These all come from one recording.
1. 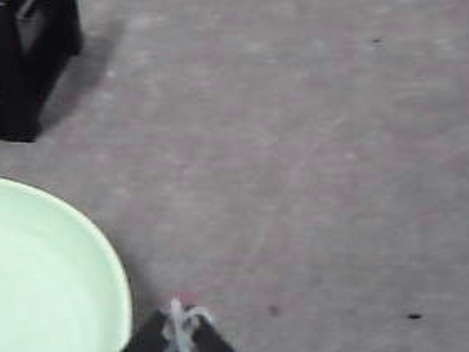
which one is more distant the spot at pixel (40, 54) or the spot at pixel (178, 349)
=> The spot at pixel (40, 54) is further.
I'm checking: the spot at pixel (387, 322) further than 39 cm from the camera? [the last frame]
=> No
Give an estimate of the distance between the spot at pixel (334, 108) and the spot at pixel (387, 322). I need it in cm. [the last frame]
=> roughly 16.1 cm
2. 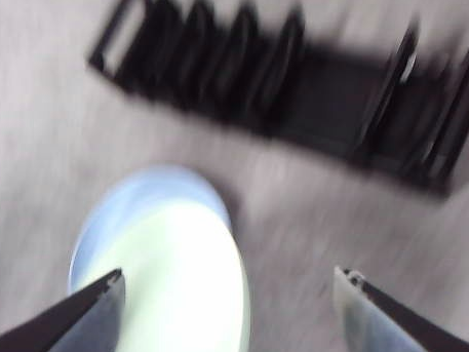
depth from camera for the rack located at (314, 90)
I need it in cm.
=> Somewhere near 48.1 cm.
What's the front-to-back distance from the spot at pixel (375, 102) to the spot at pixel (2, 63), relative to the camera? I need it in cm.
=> Estimated 35.3 cm.
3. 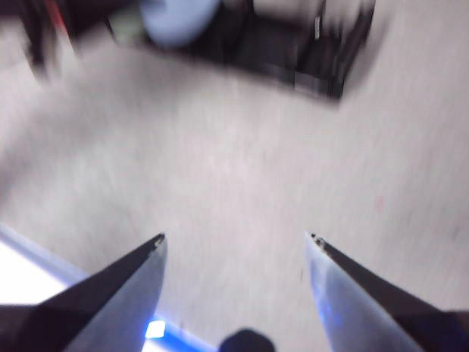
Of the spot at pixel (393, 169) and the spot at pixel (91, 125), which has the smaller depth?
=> That would be the spot at pixel (393, 169).
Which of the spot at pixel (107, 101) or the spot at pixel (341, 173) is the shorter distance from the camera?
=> The spot at pixel (341, 173), I think.
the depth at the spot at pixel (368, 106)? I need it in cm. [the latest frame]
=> About 46.6 cm.
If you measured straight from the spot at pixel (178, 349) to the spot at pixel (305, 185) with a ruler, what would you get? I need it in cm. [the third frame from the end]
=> It comes to 25.8 cm.
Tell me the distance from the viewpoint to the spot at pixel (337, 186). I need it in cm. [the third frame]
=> I'd estimate 44.3 cm.
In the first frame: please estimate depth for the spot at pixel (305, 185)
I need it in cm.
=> About 36.4 cm from the camera.
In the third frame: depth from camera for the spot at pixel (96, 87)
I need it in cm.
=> 56.5 cm or so.
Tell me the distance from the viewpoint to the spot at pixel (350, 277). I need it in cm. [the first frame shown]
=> Estimated at 31.2 cm.
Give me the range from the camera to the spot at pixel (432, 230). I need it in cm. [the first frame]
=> It's roughly 33.5 cm from the lens.
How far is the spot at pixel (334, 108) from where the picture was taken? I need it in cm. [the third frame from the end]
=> 42.3 cm, roughly.
